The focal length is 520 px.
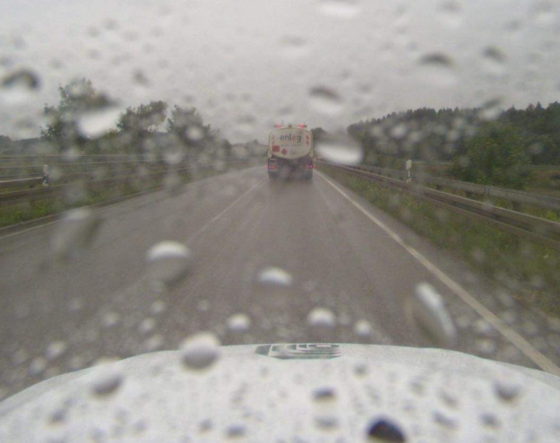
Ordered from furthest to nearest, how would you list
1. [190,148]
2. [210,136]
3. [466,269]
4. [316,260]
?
[210,136], [190,148], [316,260], [466,269]

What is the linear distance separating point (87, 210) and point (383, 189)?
8528mm

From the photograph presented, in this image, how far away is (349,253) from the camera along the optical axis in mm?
7690

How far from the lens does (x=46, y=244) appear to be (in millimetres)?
13746

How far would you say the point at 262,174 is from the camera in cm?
2740

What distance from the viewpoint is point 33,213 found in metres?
12.3

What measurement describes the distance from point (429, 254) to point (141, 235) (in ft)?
16.9

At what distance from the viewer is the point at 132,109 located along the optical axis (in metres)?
42.0

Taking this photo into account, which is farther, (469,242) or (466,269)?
(469,242)

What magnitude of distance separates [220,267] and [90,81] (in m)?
27.8

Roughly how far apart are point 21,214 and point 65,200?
240 cm

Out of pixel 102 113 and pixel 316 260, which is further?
pixel 102 113

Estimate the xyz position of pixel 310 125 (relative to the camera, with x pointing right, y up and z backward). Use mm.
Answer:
(1620, 5079, -27024)

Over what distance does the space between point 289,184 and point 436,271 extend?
21141mm

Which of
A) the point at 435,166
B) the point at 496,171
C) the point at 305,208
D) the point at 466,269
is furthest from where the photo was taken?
the point at 305,208

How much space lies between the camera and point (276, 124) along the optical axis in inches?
1067

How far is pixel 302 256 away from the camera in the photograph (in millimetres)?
7462

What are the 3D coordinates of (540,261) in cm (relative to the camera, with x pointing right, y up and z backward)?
(260, -38, -522)

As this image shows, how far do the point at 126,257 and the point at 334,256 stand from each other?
9.93ft

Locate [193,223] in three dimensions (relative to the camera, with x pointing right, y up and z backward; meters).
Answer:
(-1.84, -0.01, -11.12)

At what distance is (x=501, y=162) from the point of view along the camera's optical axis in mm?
20364

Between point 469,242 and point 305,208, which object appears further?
point 305,208

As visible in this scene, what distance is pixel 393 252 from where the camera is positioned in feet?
25.2
